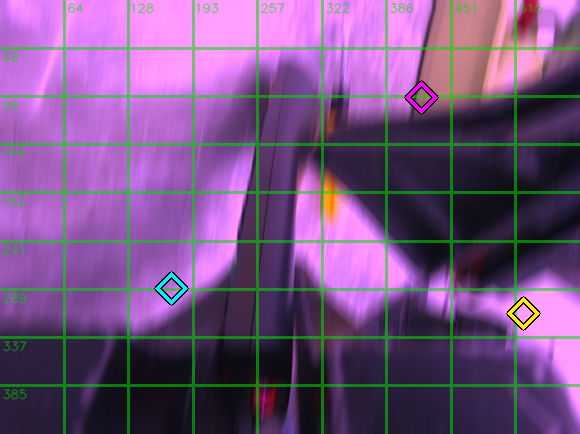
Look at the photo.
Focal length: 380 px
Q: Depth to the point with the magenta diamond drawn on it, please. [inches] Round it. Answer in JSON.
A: {"answer_in": 16}
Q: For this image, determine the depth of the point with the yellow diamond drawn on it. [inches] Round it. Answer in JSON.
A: {"answer_in": 29}
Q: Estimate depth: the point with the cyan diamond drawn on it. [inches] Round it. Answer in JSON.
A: {"answer_in": 8}
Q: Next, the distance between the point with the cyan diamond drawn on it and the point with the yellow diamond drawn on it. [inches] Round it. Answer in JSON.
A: {"answer_in": 30}
